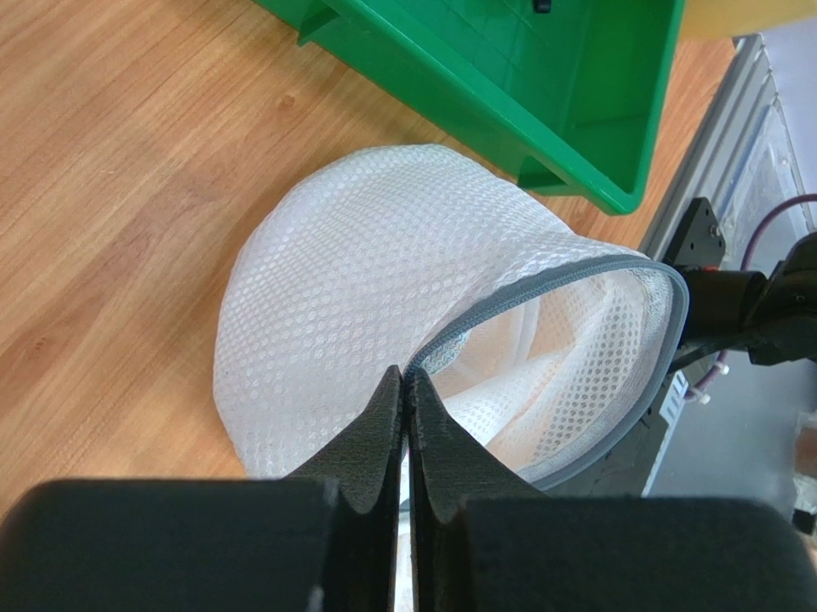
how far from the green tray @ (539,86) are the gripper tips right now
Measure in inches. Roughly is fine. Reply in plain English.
Estimated at 10 inches.
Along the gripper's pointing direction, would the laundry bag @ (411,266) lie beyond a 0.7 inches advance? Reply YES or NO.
YES
